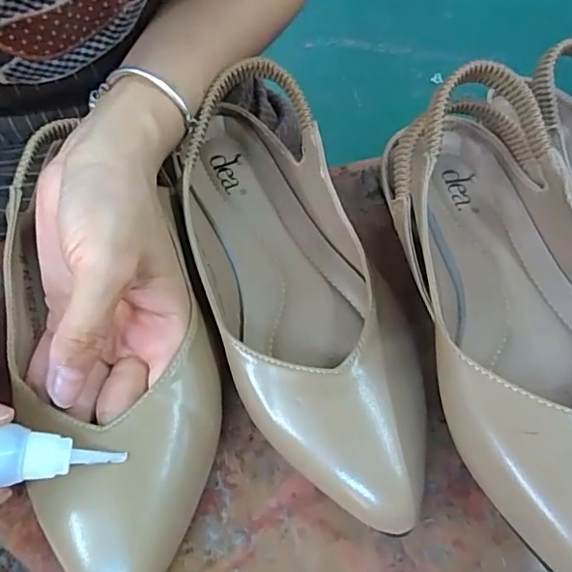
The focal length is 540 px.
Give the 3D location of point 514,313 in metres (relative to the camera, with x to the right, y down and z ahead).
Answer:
(0.102, 0.012, 0.243)

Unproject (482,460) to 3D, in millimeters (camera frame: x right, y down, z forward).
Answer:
(68, 61, 189)

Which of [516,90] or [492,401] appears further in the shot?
[516,90]

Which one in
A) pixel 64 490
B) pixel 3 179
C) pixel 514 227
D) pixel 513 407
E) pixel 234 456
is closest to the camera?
pixel 513 407

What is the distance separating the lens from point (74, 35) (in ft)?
0.857

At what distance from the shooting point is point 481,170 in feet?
0.951

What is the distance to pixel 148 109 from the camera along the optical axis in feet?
0.792

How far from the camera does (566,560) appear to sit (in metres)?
0.166

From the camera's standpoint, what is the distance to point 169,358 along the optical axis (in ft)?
0.748

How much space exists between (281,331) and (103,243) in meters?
0.100

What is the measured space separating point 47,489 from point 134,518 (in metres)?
0.037

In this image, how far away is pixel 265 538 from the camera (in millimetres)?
226

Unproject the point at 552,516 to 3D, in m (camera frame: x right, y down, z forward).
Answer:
(0.083, 0.072, 0.170)

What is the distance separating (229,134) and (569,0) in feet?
6.236

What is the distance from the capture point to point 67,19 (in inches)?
9.87

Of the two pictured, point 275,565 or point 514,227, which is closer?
point 275,565

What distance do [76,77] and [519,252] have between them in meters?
0.243

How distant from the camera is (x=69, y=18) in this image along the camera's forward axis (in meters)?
0.251

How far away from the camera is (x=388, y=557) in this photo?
0.730ft

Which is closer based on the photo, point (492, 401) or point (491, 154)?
point (492, 401)

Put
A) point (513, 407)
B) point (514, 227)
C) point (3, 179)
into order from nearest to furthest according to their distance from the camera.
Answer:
point (513, 407)
point (514, 227)
point (3, 179)

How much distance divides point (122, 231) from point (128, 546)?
120 millimetres

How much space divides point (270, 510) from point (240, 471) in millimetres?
21
